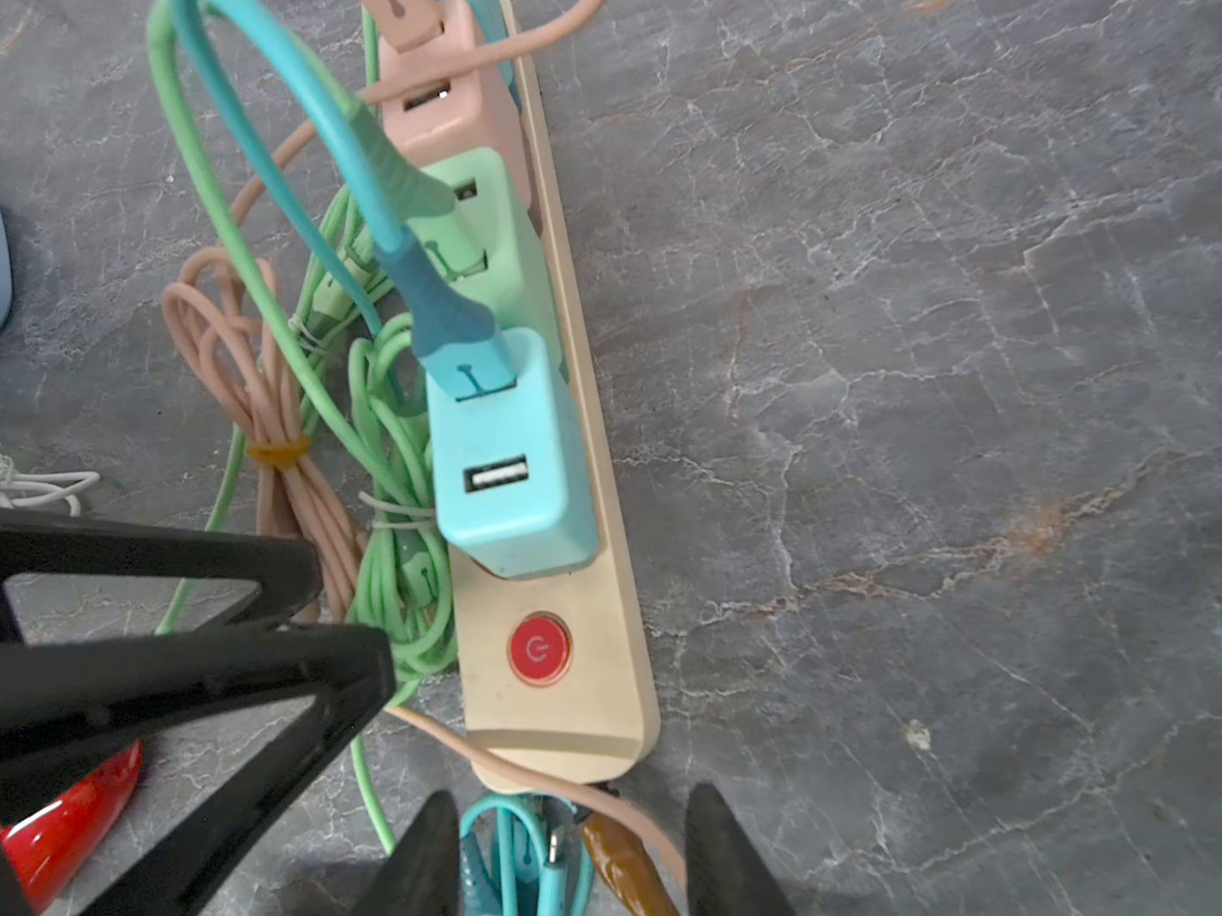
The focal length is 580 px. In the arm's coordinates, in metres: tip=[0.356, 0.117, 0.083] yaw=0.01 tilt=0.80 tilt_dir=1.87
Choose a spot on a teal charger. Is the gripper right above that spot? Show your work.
Teal charger: at (510, 479)
Going straight down, the gripper lands at: (637, 773)
Offset right in the picture ≈ -0.008 m
Offset up in the picture ≈ 0.055 m
Picture right, in the arm's axes = (cos(yaw), sin(yaw)) = (cos(0.01), sin(0.01)) = (1.000, 0.010)
Picture up, in the arm's axes = (-sin(yaw), cos(yaw)) = (-0.010, 1.000)
Move = offset right × picture right + offset up × picture up = -0.008 × (1.000, 0.010) + 0.055 × (-0.010, 1.000) = (-0.009, 0.055) m
Target = tip + move = (0.356, 0.117) + (-0.009, 0.055) = (0.347, 0.172) m
Length of the move = √((-0.009)² + 0.055²) = 0.056 m
Lined up (within 0.02 m)? 0.056 ≥ 0.02, so no
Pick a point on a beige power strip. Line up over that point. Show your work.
Beige power strip: at (556, 702)
Going straight down, the gripper lands at: (637, 773)
Offset right in the picture ≈ -0.010 m
Offset up in the picture ≈ 0.018 m
Picture right, in the arm's axes = (cos(yaw), sin(yaw)) = (cos(0.01), sin(0.01)) = (1.000, 0.010)
Picture up, in the arm's axes = (-sin(yaw), cos(yaw)) = (-0.010, 1.000)
Move = offset right × picture right + offset up × picture up = -0.010 × (1.000, 0.010) + 0.018 × (-0.010, 1.000) = (-0.010, 0.018) m
Target = tip + move = (0.356, 0.117) + (-0.010, 0.018) = (0.346, 0.135) m
Length of the move = √((-0.010)² + 0.018²) = 0.021 m
Lined up already (within 0.02 m)? 0.021 ≥ 0.02, so no
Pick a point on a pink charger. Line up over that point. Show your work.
Pink charger: at (447, 106)
Going straight down, the gripper lands at: (637, 773)
Offset right in the picture ≈ -0.028 m
Offset up in the picture ≈ 0.143 m
Picture right, in the arm's axes = (cos(yaw), sin(yaw)) = (cos(0.01), sin(0.01)) = (1.000, 0.010)
Picture up, in the arm's axes = (-sin(yaw), cos(yaw)) = (-0.010, 1.000)
Move = offset right × picture right + offset up × picture up = -0.028 × (1.000, 0.010) + 0.143 × (-0.010, 1.000) = (-0.029, 0.143) m
Target = tip + move = (0.356, 0.117) + (-0.029, 0.143) = (0.327, 0.260) m
Length of the move = √((-0.029)² + 0.143²) = 0.146 m
Lined up already (within 0.02 m)? 0.146 ≥ 0.02, so no
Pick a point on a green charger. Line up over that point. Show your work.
Green charger: at (492, 229)
Going straight down, the gripper lands at: (637, 773)
Offset right in the picture ≈ -0.018 m
Offset up in the picture ≈ 0.113 m
Picture right, in the arm's axes = (cos(yaw), sin(yaw)) = (cos(0.01), sin(0.01)) = (1.000, 0.010)
Picture up, in the arm's axes = (-sin(yaw), cos(yaw)) = (-0.010, 1.000)
Move = offset right × picture right + offset up × picture up = -0.018 × (1.000, 0.010) + 0.113 × (-0.010, 1.000) = (-0.019, 0.113) m
Target = tip + move = (0.356, 0.117) + (-0.019, 0.113) = (0.337, 0.230) m
Length of the move = √((-0.019)² + 0.113²) = 0.115 m
Lined up already (within 0.02 m)? 0.115 ≥ 0.02, so no
